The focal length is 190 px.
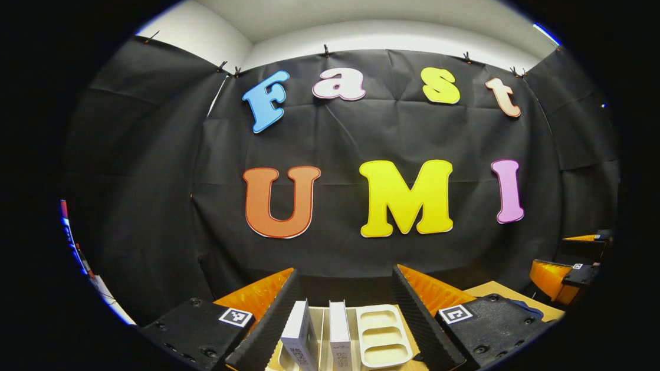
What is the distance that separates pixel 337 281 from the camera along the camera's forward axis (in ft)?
1.844

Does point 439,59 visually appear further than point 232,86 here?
No

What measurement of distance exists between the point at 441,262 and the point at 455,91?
2.618 ft

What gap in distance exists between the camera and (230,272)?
0.599 meters

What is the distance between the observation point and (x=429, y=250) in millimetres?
523

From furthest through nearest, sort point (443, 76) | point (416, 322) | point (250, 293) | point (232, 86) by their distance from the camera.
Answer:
point (232, 86), point (443, 76), point (250, 293), point (416, 322)

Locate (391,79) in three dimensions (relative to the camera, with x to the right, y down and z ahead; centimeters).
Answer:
(24.6, -51.1, 63.5)

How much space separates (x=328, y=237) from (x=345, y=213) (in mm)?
105

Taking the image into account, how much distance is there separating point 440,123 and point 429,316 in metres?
0.717

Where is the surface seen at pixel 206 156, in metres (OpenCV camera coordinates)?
(-0.531, -0.141, 0.666)

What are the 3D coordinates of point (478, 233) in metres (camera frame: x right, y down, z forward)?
(0.519, 0.194, 0.486)

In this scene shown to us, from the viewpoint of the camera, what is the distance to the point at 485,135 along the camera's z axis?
51.6 cm

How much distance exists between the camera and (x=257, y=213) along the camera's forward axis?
609mm

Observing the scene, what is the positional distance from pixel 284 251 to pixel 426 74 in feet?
3.291

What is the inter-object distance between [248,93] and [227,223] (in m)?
0.679

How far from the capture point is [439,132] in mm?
573

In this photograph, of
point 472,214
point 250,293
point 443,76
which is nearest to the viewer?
point 250,293

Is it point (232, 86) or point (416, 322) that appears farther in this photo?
point (232, 86)

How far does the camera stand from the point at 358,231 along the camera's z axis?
0.571 m

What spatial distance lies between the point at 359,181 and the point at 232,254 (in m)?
0.567

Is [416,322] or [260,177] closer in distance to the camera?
[416,322]

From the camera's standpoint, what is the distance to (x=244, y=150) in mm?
679

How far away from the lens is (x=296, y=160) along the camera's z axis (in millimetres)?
631
